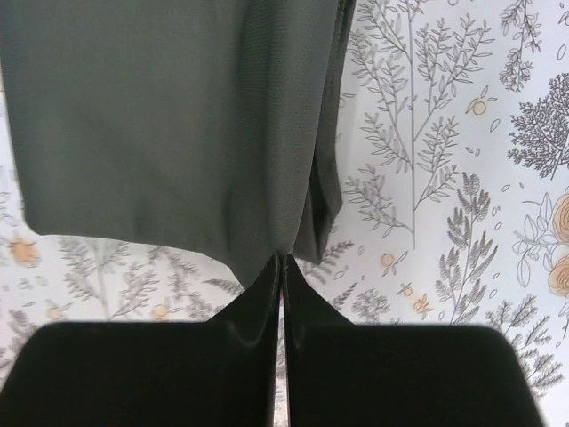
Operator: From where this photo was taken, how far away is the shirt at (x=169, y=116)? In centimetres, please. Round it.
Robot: 20cm
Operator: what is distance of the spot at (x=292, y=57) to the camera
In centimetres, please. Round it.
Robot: 13cm
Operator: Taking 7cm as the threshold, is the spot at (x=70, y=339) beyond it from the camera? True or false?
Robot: false
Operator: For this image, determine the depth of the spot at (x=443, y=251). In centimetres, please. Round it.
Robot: 23cm
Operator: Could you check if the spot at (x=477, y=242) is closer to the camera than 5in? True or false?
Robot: false
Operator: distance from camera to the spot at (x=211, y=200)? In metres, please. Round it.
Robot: 0.21m
